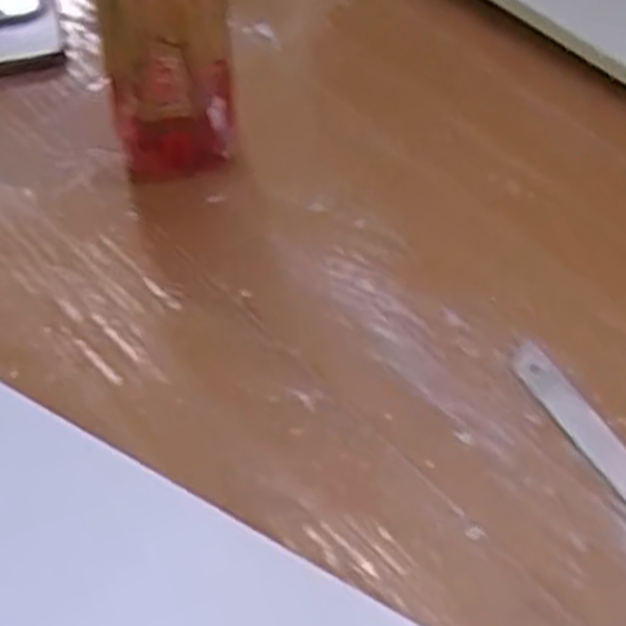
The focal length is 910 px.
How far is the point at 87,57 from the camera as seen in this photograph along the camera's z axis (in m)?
0.557

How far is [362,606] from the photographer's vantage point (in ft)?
1.227

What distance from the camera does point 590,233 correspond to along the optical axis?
0.504 meters

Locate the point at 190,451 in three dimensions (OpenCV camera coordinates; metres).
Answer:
(-0.059, 0.066, 0.435)

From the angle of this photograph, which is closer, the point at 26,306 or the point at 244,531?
the point at 244,531

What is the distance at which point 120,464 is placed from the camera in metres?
0.396

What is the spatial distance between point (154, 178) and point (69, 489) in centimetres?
18.3

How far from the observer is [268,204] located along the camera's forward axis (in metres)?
0.504

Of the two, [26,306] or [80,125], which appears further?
[80,125]

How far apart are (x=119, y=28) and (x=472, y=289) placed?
8.64 inches

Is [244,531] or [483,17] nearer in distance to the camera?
[244,531]

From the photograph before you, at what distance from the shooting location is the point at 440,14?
591 millimetres

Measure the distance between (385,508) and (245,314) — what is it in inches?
4.72

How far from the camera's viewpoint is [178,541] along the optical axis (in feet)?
1.262

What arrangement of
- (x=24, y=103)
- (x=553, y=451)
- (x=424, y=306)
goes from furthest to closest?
(x=24, y=103)
(x=424, y=306)
(x=553, y=451)

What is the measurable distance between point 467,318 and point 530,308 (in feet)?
0.109

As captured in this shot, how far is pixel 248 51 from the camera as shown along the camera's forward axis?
1.824ft

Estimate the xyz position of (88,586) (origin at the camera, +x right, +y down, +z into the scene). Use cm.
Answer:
(-9.3, 11.3, 37.4)

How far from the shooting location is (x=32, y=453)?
0.394m

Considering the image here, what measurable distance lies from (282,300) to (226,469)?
0.094 meters

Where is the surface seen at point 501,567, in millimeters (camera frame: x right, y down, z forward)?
(80, 109, 406)

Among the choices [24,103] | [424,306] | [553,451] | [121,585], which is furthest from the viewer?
[24,103]
